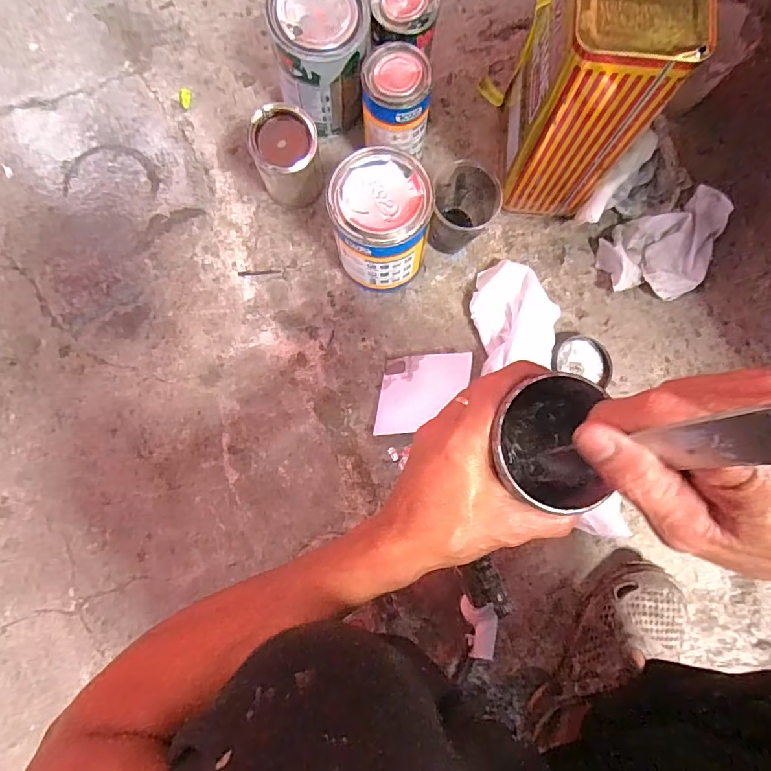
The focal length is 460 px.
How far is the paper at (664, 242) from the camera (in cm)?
57.5
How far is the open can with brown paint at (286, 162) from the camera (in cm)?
54.0
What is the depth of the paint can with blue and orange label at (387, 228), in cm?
52.1
